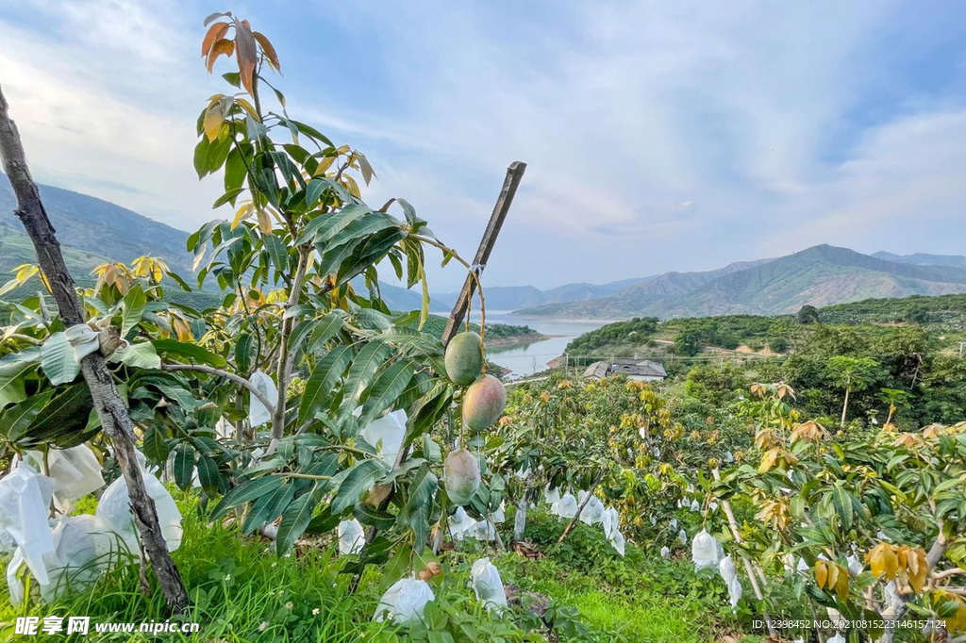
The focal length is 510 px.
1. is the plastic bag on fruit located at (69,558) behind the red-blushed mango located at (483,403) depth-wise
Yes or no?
Yes.
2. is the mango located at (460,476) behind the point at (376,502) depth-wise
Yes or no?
No.
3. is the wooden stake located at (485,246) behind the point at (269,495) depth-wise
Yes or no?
No.
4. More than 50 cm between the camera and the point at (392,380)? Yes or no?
Yes.
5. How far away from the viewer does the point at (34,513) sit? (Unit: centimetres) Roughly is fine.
About 112 cm.
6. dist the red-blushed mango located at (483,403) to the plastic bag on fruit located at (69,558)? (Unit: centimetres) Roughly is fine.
About 119 cm.
